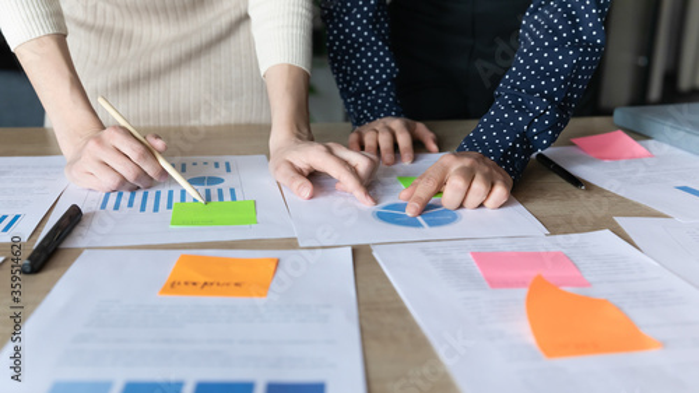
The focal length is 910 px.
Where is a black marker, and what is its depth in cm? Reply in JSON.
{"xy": [52, 239], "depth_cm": 69.4}
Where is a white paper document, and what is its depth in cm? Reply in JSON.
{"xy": [393, 218], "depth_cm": 77.0}
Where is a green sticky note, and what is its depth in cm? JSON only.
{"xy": [214, 213], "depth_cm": 77.1}
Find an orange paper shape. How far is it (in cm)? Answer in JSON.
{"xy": [580, 323], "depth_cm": 61.3}
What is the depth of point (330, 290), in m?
0.647
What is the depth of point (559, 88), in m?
0.922
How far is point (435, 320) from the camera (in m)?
0.612
